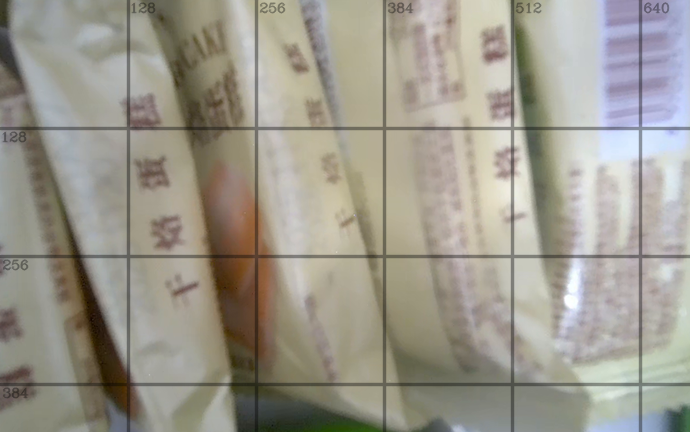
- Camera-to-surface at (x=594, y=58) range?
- 2.3 inches
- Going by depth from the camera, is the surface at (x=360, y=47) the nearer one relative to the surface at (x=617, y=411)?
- yes
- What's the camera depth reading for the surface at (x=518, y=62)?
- 2.3 inches
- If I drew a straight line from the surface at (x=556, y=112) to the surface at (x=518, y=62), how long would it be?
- 0.4 inches
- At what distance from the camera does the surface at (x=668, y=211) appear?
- 2.5 inches
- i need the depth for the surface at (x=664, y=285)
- 2.7 inches
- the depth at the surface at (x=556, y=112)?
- 2.3 inches
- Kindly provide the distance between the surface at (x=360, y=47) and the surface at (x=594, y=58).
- 1.4 inches
